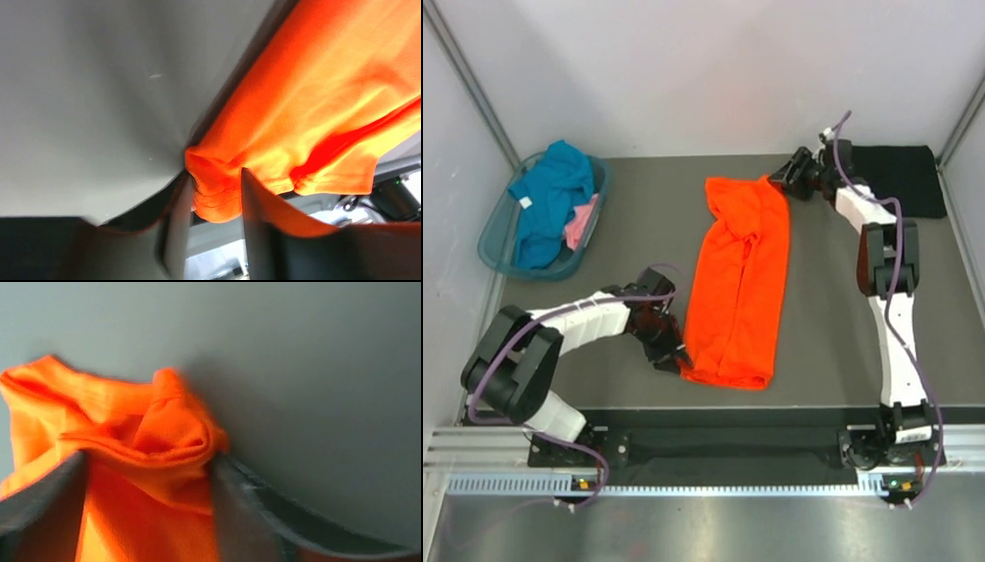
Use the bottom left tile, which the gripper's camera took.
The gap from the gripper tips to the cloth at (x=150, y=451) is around 0.1 inches.
